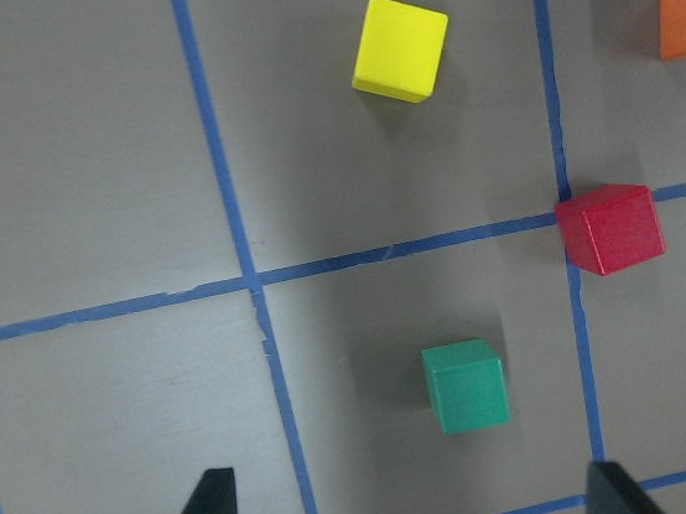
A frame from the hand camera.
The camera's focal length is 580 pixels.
Measured from the camera, the spot at pixel 495,437 is 46.5 centimeters away.
Between the spot at pixel 73,400 and the spot at pixel 385,86, the one that lies farther from the camera is the spot at pixel 73,400.
The distance between the lens and the spot at pixel 94,456 is 45.8 centimeters.
In this image, the depth of the spot at pixel 269,174 is roughly 41.4 centimeters.
The camera is separated from the spot at pixel 682,243 by 43.2 centimeters.
The distance from the camera to the spot at pixel 594,311 comes out to 44.3 centimeters.
